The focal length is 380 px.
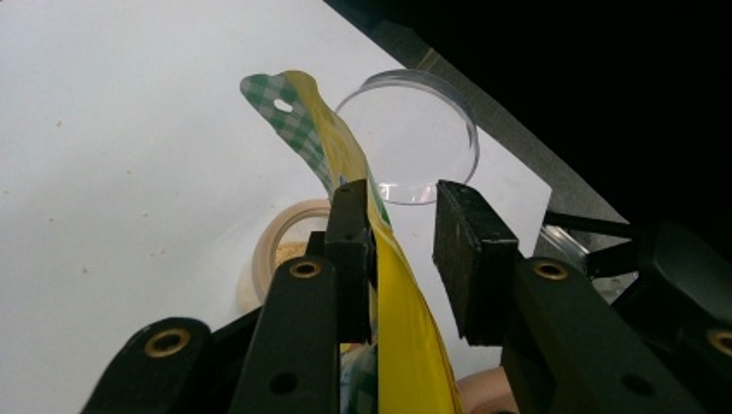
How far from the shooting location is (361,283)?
0.081 metres

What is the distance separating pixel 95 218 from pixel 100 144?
5.8 cm

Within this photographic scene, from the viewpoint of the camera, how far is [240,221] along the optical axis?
293 millimetres

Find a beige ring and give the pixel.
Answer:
(271, 247)

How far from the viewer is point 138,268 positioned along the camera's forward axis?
0.253m

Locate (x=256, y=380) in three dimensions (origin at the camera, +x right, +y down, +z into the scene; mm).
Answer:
(-14, 23, 49)

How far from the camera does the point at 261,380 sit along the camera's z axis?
0.049 metres

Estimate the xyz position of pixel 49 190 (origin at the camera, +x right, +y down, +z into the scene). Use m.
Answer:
(-0.211, -0.010, 0.248)

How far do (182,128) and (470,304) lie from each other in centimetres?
29.2

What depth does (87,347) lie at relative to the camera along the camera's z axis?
226 millimetres

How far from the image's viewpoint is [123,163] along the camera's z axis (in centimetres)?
27.4

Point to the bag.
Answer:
(406, 344)

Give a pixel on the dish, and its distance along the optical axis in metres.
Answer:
[415, 144], 0.196 metres

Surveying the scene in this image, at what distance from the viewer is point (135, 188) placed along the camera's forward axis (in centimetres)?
27.0

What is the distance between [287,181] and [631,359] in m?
0.293

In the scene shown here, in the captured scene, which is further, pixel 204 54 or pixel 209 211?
pixel 204 54

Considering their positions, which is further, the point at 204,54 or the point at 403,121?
the point at 204,54

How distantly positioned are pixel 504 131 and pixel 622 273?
657mm

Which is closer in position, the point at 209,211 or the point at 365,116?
the point at 365,116

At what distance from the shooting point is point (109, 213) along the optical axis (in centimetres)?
25.8
